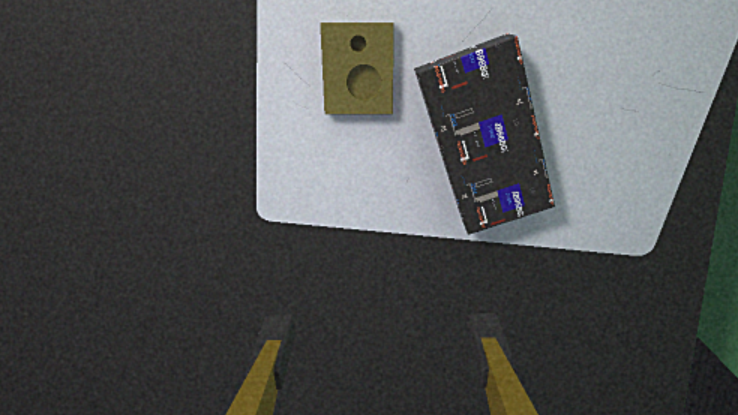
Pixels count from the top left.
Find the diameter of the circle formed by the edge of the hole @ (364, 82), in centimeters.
3
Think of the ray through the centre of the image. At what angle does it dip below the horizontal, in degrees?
67
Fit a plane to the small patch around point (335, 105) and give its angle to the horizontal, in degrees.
1
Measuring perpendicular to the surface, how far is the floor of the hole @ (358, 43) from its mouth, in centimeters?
1
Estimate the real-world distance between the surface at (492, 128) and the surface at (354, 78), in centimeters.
11
